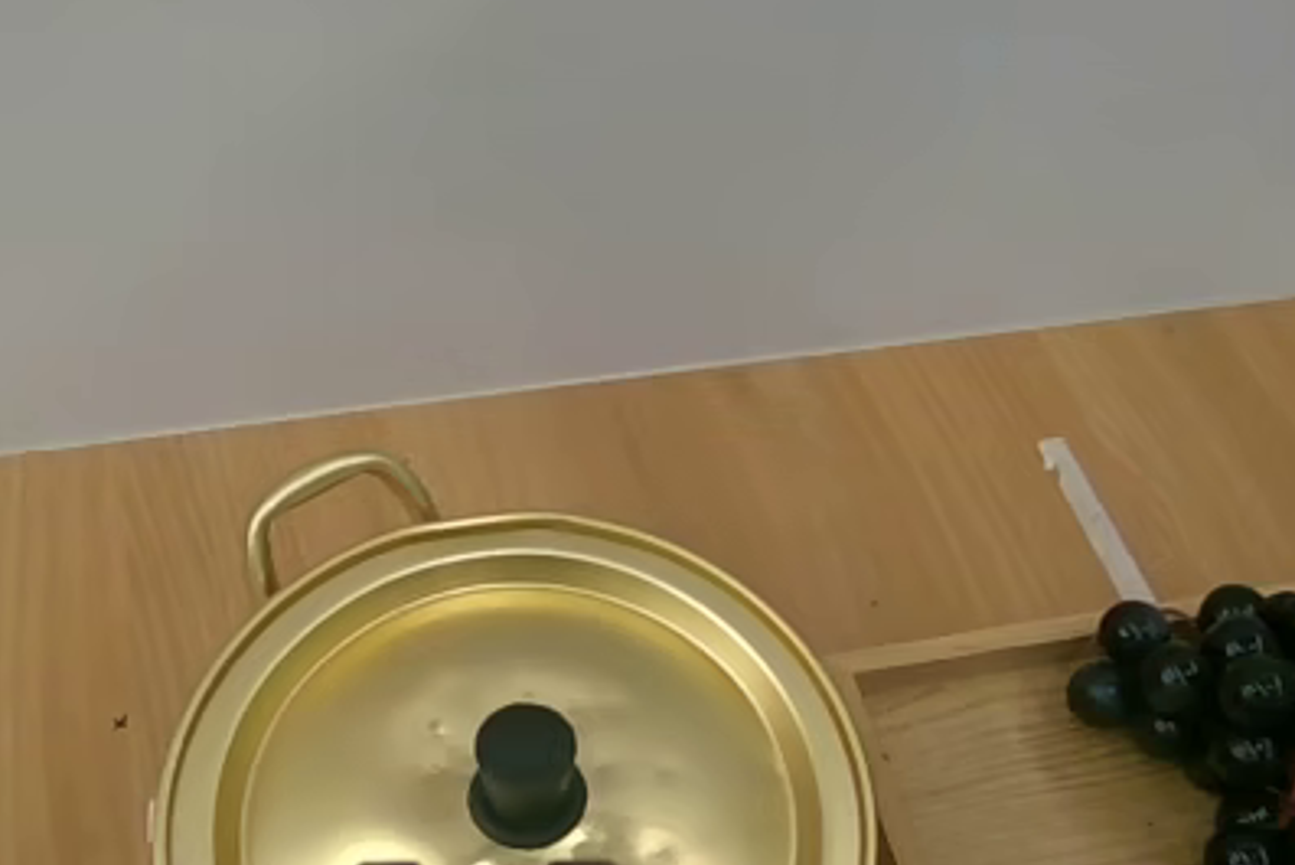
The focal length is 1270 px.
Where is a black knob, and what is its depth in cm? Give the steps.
Location: (523, 788)
Edges: (528, 706), (528, 847)
Apparent size = 847 − 706 = 141 px
Physical size ≈ 3.3 cm
Depth = focal length × physical size ÷ apparent size = 1270 × 3.3 ÷ 141 = 29.7 cm
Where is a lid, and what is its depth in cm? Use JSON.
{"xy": [552, 664], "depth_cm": 32.8}
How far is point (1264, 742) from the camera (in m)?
0.353
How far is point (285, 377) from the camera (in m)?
0.450
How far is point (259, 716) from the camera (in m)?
0.315
